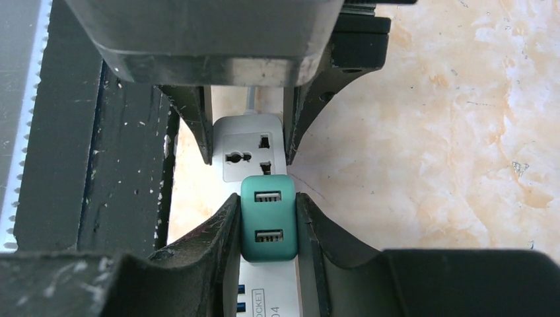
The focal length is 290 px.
From where this photo was taken, how far away is the point at [126, 25]? ~0.041 m.
Guess how far the point at [258, 125] is from the lens. ~0.196 m.
What's the length of the vector from the point at [126, 25] to the point at [372, 222]? ~0.206 m.
Along the viewing direction, how far away is the point at [63, 39]? ~0.242 m.
distance from camera to the point at [420, 222]? ~0.212 m.
Tell me the distance from the camera to the point at [53, 185]. ~0.224 m.
